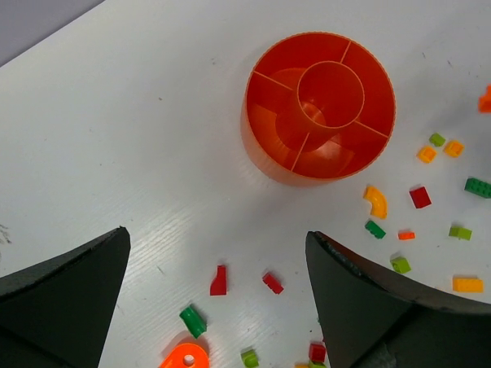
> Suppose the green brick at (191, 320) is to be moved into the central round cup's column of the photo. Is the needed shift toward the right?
Yes
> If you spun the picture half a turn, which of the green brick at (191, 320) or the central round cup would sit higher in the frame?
The green brick
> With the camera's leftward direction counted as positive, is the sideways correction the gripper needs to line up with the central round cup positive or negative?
Negative
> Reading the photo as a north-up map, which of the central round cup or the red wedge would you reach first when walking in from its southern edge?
The red wedge
